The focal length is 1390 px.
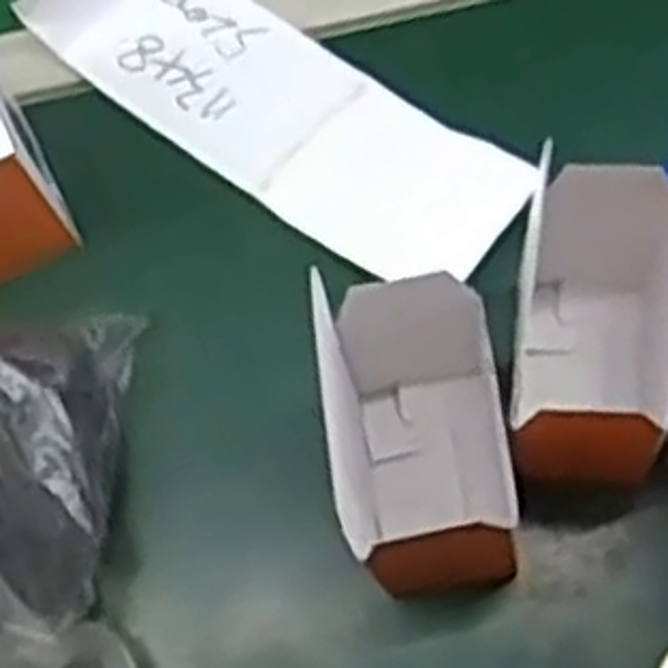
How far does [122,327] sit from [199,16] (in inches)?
7.12

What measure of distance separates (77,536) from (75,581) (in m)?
0.019

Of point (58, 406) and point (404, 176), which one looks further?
point (404, 176)

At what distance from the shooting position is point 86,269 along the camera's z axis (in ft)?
2.428

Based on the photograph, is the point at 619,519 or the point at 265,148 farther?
the point at 265,148

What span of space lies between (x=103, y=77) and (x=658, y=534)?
1.207 feet

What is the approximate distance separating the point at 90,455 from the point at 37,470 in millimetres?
29

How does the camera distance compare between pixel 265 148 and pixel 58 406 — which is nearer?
pixel 58 406

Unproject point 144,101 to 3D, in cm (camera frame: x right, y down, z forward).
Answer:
(-10.0, -12.3, 73.5)

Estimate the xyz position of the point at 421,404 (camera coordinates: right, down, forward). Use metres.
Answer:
(0.042, 0.033, 0.660)

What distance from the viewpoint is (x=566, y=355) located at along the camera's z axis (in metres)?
0.661

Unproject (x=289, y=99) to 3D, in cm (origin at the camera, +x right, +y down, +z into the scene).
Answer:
(-2.4, -12.3, 72.7)

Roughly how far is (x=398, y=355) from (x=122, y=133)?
20.4 cm

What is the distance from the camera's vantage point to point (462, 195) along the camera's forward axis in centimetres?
70.5

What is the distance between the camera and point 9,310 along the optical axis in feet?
2.373

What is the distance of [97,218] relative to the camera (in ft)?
2.454

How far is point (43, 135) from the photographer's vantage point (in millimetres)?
738

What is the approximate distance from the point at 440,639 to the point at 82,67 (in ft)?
1.138

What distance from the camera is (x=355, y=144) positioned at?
71.4cm

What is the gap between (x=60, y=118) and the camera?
0.741 metres

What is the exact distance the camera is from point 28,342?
654mm
